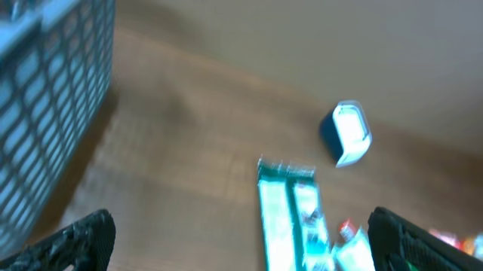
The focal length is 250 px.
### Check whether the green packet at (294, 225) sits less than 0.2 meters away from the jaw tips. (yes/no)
no

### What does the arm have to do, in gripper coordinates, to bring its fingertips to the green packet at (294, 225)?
right by 0.093 meters, down by 0.260 meters, forward by 0.248 meters

